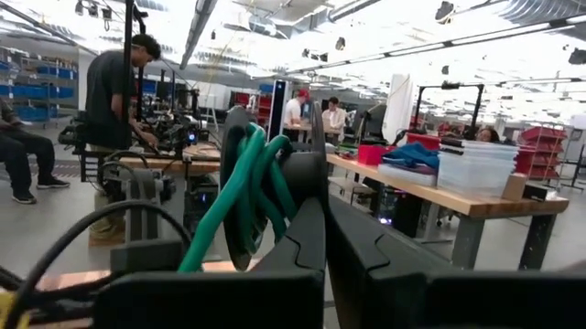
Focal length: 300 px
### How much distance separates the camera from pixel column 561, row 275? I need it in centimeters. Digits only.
3.5

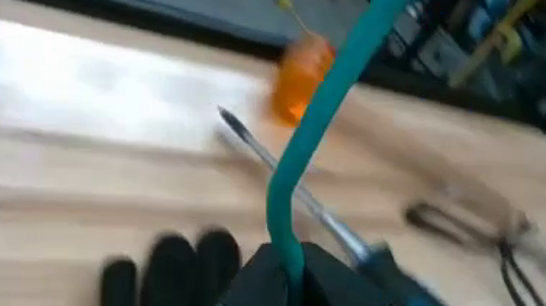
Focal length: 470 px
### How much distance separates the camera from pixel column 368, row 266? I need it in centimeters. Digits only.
27.5

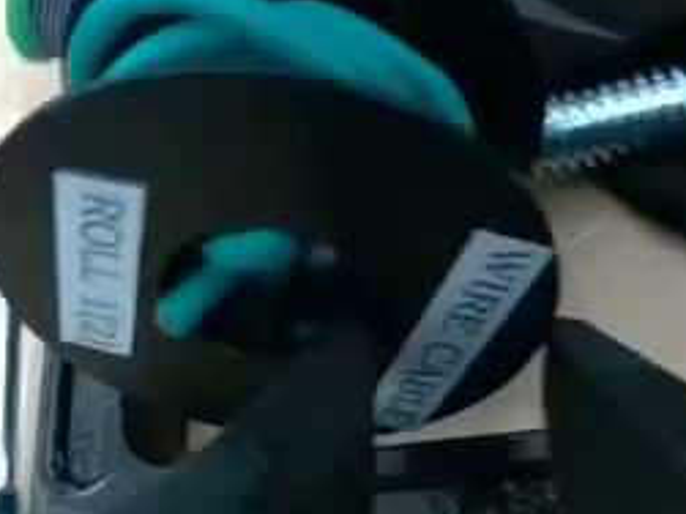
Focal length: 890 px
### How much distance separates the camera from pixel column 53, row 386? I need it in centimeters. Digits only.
13.7

